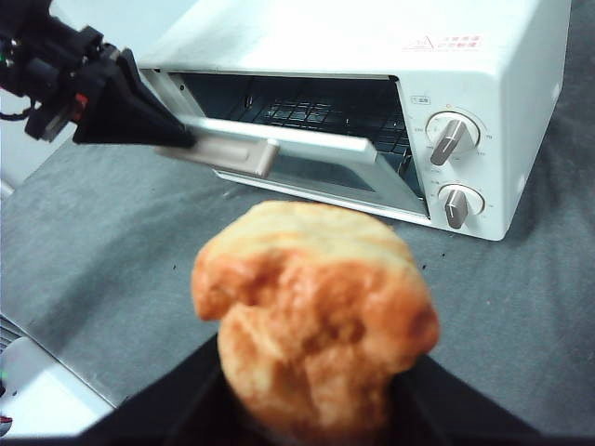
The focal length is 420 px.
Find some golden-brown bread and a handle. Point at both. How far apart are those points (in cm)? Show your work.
Golden-brown bread: pixel (316, 307), depth ~ 7.7 cm
Handle: pixel (316, 143), depth ~ 33.5 cm
Difference in the image plane ~ 7.9 cm
Depth difference = 33.5 - 7.7 = 25.8 cm
Distance = sqrt(difference in the image plane**2 + depth difference**2) = sqrt(7.9**2 + 25.8**2) = 27.0 cm
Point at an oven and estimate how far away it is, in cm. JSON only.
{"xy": [501, 139], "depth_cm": 27.7}
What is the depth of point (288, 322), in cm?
7.8
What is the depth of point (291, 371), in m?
0.079
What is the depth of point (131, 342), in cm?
47.9
